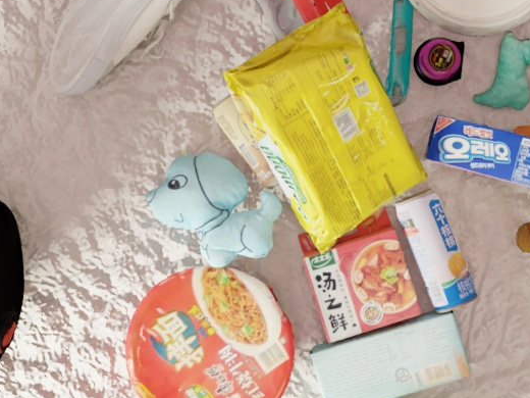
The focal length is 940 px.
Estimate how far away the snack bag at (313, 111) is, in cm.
102.0
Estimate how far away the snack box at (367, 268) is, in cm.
108.3
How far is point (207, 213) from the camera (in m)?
1.050
